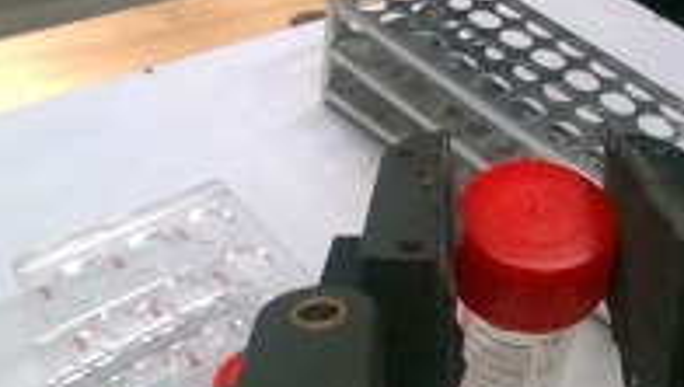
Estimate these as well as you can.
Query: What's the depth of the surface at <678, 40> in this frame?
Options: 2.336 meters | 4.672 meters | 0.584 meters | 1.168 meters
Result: 0.584 meters
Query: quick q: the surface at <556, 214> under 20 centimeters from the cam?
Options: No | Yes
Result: Yes
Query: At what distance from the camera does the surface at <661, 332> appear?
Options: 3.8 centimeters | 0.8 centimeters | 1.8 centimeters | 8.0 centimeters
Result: 8.0 centimeters
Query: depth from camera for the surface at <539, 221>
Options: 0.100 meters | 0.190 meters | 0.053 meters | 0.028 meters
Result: 0.100 meters
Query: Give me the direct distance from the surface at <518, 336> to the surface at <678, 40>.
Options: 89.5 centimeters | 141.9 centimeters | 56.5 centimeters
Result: 56.5 centimeters
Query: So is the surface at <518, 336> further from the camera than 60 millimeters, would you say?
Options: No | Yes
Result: Yes
